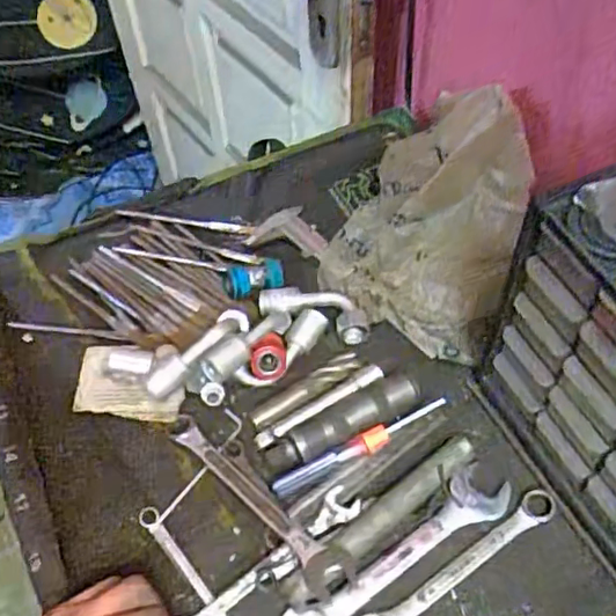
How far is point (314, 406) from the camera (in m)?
0.541
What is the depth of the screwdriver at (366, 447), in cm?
51.3
